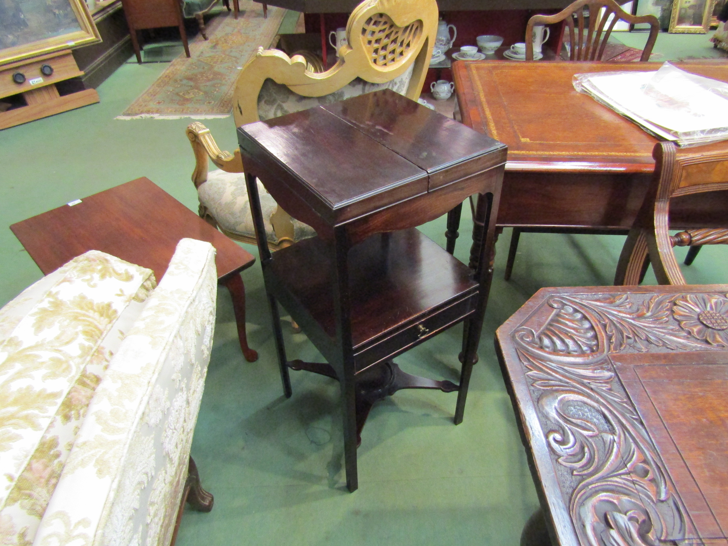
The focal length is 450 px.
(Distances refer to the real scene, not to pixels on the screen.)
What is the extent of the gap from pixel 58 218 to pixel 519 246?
5.87 feet

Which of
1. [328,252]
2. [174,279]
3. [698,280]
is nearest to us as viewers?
[174,279]

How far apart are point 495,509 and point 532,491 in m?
0.12

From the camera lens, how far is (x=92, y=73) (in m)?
3.40

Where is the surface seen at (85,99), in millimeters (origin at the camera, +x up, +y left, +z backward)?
(1236, 1986, -3211)

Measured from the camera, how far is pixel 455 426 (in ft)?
4.47

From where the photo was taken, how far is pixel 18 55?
284 cm

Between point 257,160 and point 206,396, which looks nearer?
point 257,160

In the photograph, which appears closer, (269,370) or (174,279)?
(174,279)

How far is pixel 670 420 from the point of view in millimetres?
561

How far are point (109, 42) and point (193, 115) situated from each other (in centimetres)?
147

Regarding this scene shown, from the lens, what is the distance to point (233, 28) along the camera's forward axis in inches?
180

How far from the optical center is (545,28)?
2725 mm

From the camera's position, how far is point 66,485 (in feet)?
1.63

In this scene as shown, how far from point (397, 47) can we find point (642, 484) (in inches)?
44.8

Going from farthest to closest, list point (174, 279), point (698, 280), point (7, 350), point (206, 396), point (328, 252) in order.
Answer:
point (698, 280), point (206, 396), point (328, 252), point (174, 279), point (7, 350)

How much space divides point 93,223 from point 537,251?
173 cm

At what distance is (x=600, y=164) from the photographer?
3.48 feet

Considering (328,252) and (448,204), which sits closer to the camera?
(448,204)

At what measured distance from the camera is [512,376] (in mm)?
620

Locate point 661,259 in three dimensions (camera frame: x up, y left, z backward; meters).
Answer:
(0.03, -0.63, -0.95)

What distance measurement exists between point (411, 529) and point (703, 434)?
80 centimetres

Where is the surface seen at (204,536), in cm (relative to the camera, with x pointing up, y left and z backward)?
(-67, 40, -114)
